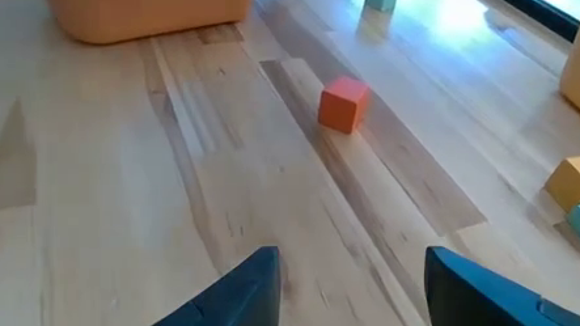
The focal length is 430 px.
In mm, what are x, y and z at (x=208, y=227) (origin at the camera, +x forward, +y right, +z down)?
(256, -48, 39)

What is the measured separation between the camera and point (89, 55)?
0.384m

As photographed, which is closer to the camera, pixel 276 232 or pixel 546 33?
pixel 276 232

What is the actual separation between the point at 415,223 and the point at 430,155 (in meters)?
0.077

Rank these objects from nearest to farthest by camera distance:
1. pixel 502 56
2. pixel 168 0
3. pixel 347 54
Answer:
1. pixel 168 0
2. pixel 347 54
3. pixel 502 56

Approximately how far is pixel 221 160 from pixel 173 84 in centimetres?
10.3

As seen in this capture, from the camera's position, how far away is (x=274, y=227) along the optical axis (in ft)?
0.856

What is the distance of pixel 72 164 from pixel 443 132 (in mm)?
279

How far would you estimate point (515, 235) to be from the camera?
0.901 feet

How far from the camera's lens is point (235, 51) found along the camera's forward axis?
1.364 ft

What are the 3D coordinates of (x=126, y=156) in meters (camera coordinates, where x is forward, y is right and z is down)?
(0.295, -0.110, -0.004)

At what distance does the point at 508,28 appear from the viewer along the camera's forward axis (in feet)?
1.763

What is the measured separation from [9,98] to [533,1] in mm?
619

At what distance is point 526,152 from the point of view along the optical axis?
1.133 feet

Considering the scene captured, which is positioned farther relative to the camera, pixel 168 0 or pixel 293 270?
pixel 168 0

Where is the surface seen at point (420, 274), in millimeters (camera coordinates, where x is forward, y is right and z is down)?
(244, 78, 66)

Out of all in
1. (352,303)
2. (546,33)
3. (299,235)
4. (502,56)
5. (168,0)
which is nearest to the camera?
(352,303)

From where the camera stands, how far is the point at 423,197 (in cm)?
29.3

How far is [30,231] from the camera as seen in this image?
0.243 m

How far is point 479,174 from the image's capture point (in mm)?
318

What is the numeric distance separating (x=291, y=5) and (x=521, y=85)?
271 millimetres

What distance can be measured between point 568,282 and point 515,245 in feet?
0.123

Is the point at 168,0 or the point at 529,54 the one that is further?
the point at 529,54
